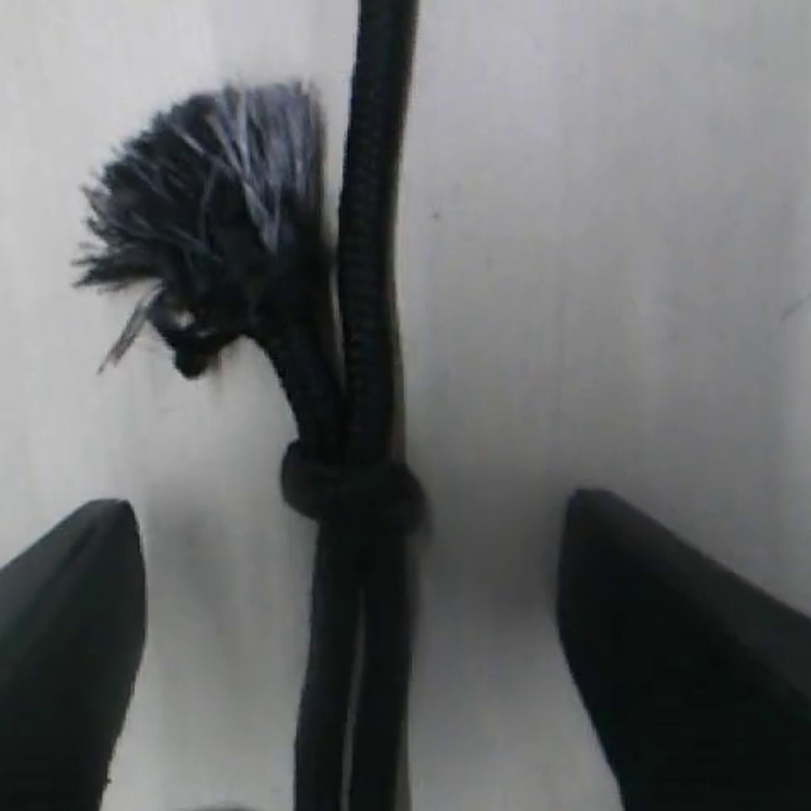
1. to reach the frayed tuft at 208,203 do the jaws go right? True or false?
false
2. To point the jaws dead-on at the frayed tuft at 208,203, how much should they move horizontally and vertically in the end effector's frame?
left by 21 mm, then up by 53 mm
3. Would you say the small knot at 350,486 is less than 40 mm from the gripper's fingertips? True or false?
true
